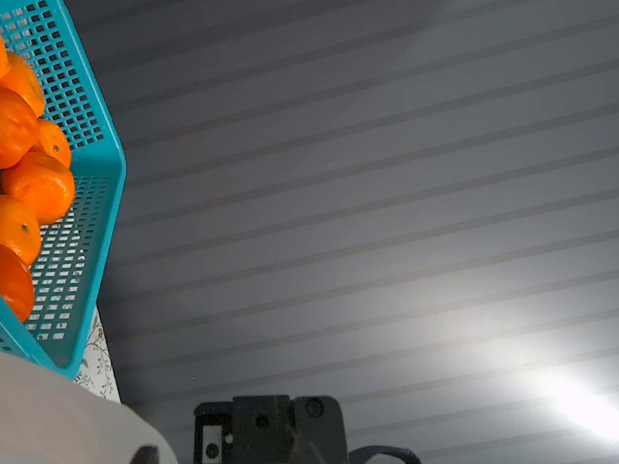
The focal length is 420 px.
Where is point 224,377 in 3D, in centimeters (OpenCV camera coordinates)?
(-14.2, 22.1, 67.1)

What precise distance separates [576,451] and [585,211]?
0.354 meters

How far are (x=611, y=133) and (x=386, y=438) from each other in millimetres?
541

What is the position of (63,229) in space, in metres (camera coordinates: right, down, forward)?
(-0.279, -0.003, 0.429)

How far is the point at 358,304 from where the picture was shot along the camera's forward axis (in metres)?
0.687

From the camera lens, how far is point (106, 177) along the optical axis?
0.505m

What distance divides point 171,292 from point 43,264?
0.885 ft

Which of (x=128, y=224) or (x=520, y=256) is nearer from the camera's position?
(x=128, y=224)

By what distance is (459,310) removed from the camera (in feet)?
2.330

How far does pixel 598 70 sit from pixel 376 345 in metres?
0.488

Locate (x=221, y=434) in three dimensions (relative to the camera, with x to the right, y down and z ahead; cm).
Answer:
(-3.9, 8.2, 17.8)

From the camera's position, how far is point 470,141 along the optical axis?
2.240 feet

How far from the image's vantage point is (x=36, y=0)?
404 mm

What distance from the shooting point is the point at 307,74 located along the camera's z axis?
63.7cm

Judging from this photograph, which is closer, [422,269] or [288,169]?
[288,169]

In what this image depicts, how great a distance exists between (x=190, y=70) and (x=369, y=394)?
0.553 metres

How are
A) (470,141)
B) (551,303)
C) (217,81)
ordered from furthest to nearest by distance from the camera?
(551,303)
(470,141)
(217,81)

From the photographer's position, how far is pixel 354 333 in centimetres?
69.2

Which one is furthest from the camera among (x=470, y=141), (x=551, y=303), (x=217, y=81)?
(x=551, y=303)

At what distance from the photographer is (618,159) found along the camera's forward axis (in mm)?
715

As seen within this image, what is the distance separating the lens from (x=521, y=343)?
73.0 cm

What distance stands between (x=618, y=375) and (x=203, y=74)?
76.6 cm

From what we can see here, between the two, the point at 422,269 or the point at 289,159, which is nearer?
the point at 289,159
